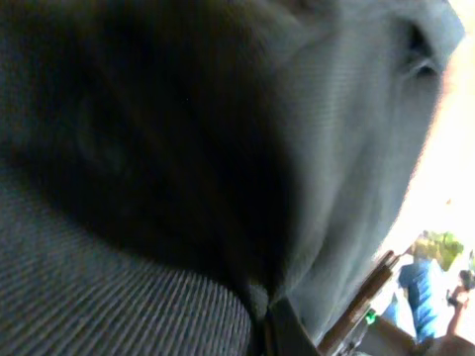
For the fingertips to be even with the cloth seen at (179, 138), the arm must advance 5 cm.
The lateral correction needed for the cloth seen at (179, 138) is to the left.
